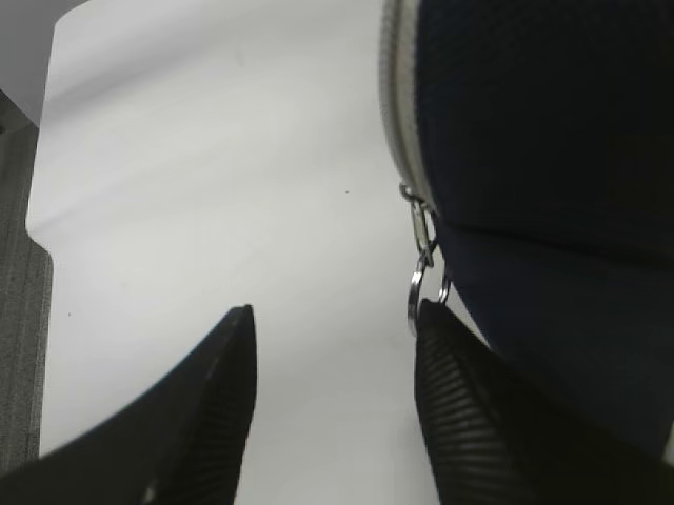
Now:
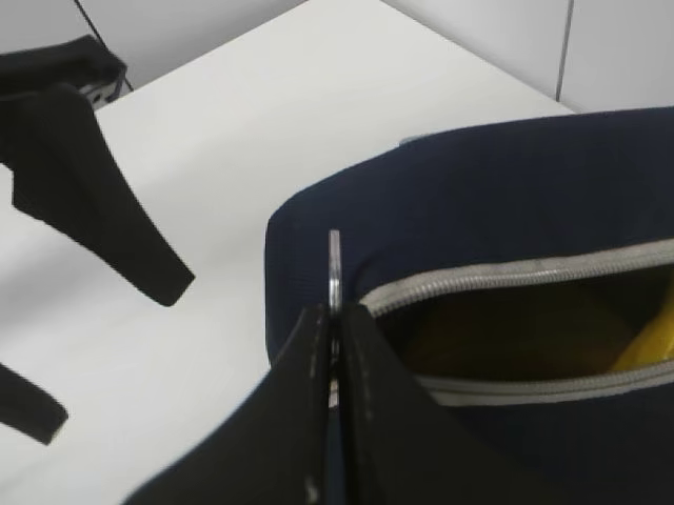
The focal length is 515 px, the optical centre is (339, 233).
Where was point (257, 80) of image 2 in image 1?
out of view
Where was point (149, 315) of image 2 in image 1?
[245, 96]
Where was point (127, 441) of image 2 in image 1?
[213, 203]
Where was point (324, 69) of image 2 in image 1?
out of view
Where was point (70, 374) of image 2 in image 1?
[154, 150]
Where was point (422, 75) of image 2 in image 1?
out of view
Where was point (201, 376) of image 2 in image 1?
[304, 142]
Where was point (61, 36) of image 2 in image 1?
out of view
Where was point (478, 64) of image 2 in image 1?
out of view
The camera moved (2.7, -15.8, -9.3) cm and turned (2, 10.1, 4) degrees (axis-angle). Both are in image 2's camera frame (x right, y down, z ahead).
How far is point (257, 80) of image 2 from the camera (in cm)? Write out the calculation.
In image 1: out of view, so can't triangulate
Estimated depth: about 70.4 cm
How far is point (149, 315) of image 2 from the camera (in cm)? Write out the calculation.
In image 1: (245, 96)
Lens distortion: small
Without the rotation = (245, 96) rotated by (-2, -10.1, -4) degrees = (139, 119)
Parallax in y = 119 - 315 = -196 px
Pixels from centre = 119 - 233 = -114 px
Depth = (focal length * move down - pixels from centre * move ahead) / parallax = (515 * (-15.8) - (-114) * (-9.3)) / (-196) = (-8137 - 1060.2) / (-196) = -9197.2 / (-196) = 46.9 cm
